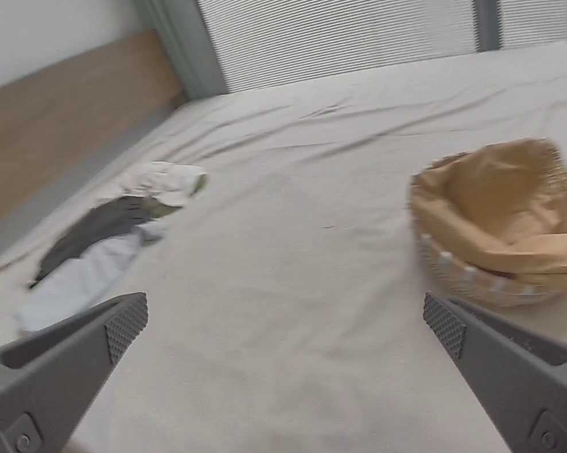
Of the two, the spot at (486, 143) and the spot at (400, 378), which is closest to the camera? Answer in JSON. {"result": "spot at (400, 378)"}
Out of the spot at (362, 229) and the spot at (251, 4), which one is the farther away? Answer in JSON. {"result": "spot at (251, 4)"}
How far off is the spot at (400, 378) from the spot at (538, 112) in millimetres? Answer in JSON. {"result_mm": 688}
